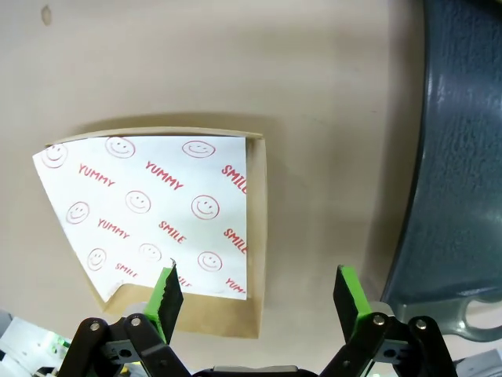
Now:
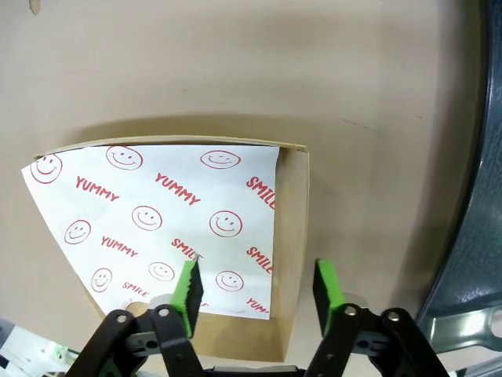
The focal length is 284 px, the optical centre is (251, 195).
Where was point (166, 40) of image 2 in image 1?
[156, 51]
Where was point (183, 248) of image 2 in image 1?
[169, 230]
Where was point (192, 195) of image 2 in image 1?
[176, 181]
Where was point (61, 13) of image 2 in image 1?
[69, 25]
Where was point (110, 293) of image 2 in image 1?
[104, 272]
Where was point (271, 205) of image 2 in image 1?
[243, 190]
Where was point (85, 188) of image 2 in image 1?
[86, 174]
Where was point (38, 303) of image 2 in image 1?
[37, 290]
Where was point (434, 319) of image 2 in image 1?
[405, 305]
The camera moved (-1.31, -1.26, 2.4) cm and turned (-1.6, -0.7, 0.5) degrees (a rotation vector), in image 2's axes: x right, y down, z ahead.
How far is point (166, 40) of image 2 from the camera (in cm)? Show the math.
Match in image 1: (156, 51)
Lens distortion: too large to triangulate
Depth ≈ 11.3 cm
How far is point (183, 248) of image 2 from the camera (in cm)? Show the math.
Match in image 1: (169, 230)
Lens distortion: small
Corrected for the turn = (169, 230) rotated by (1.6, 0.7, -0.5) degrees = (173, 223)
Parallax in y = 223 - 248 = -25 px
Pixels from centre = 223 - 195 = 28 px
Depth = (focal length · move down - pixels from centre · move ahead) / parallax = (284 · (-1.26) - 28 · 2.4) / (-25) = (-357.84 - 67.2) / (-25) = -425.04 / (-25) = 17.0 cm
